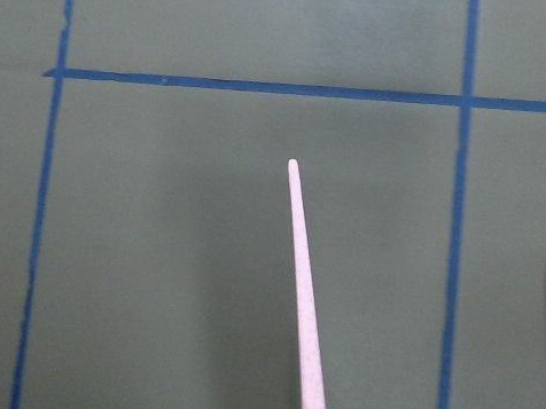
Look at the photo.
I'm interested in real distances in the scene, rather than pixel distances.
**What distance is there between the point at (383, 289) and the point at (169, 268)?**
~20.3 centimetres

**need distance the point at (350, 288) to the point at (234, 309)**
~11.0 centimetres

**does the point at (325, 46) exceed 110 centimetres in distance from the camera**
no

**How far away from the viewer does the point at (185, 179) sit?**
~51.5 centimetres

